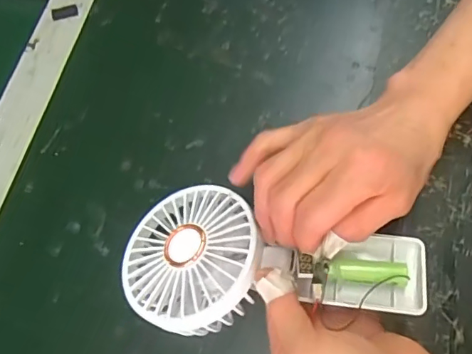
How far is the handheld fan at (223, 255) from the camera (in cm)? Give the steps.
Edge pixels: (121, 259), (426, 259)
True size ~ 18.1 cm
Size in pixels = 426 - 121 = 305 px
Focal length ~ 470 px
Distance = focal length * true size / size in pixels = 470 * 18.1 / 305 = 27.9 cm
